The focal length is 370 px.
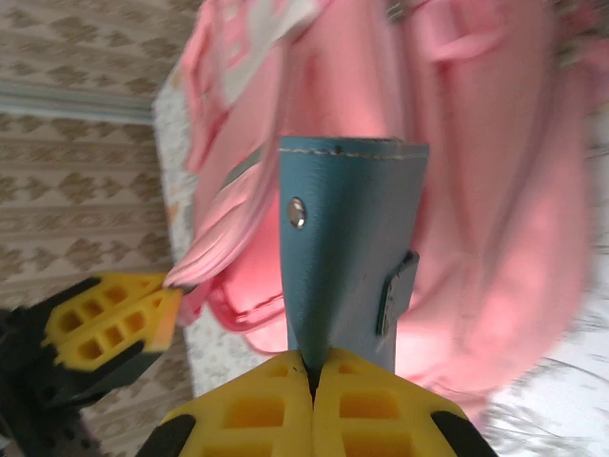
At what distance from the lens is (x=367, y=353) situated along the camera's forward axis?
109mm

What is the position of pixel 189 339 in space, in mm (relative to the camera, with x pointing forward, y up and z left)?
(751, -225, 238)

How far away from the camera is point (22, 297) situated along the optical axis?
68.1 cm

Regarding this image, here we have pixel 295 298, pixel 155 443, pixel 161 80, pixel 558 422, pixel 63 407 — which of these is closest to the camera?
pixel 155 443

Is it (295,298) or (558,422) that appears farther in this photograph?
(558,422)

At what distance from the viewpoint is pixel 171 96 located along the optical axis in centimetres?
71.8

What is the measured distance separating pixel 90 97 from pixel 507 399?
0.897 meters

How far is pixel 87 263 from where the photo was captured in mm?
754

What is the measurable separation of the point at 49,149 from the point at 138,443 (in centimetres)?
62.5

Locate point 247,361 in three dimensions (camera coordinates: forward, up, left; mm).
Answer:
(555, -199, 89)

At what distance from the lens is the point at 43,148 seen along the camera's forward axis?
0.747 meters

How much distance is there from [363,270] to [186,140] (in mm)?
655

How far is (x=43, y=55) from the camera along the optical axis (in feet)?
2.119

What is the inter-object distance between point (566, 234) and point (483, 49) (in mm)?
120

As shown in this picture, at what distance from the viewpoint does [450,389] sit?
0.808 ft

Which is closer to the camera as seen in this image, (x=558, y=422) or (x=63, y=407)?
(x=63, y=407)

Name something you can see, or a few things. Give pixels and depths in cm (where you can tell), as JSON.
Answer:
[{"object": "snap", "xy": [297, 212], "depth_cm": 8.1}, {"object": "bag", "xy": [495, 190]}, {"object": "teal case", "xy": [346, 248], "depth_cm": 8.2}]

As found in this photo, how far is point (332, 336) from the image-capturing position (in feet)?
0.282
